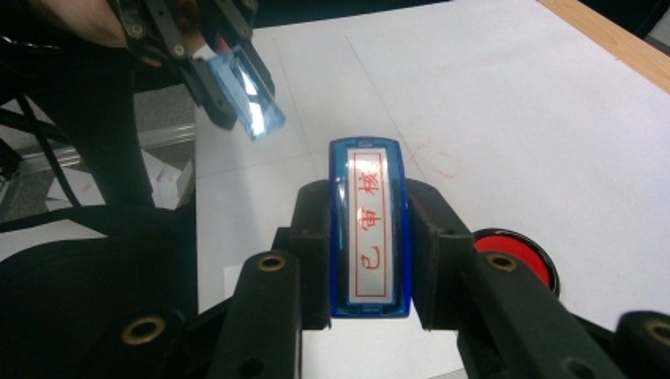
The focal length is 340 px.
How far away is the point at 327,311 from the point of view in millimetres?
79

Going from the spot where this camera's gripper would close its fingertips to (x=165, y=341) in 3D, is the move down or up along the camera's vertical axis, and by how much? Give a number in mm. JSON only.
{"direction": "down", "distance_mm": 18}

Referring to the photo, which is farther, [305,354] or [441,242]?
[305,354]

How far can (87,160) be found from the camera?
0.426 metres

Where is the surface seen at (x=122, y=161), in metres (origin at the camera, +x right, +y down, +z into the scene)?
(-0.272, -0.035, 0.439)

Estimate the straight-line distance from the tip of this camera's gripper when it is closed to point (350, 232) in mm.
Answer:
27

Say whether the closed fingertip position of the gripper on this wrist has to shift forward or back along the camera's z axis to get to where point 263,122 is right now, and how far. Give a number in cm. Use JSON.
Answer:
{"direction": "forward", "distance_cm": 8.7}

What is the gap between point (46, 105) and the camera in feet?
1.137

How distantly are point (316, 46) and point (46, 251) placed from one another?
35.3 centimetres

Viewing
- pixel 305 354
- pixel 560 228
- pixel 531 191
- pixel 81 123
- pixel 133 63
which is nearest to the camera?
pixel 305 354

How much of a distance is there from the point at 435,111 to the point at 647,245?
208 mm

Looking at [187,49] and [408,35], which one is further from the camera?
[408,35]

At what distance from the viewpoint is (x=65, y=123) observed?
0.372m

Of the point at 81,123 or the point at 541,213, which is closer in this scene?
the point at 541,213

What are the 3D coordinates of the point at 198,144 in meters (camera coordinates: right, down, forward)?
(-0.136, -0.044, 0.342)

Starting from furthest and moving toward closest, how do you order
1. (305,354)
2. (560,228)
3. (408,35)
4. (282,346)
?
(408,35) → (560,228) → (305,354) → (282,346)

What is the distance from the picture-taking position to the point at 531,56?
41.4 centimetres

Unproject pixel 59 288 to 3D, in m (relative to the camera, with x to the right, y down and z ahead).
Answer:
(-0.191, 0.069, 0.236)

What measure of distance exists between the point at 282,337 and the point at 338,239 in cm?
3.7

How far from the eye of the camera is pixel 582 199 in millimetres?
287

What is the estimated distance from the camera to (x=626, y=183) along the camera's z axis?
29.6 cm

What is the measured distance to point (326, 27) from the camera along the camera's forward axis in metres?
0.468

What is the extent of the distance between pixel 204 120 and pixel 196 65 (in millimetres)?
183

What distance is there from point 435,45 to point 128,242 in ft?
1.335

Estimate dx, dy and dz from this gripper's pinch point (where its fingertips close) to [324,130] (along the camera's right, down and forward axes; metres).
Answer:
(-0.019, -0.066, 0.235)

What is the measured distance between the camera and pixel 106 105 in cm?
37.1

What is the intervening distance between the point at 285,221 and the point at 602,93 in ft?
1.200
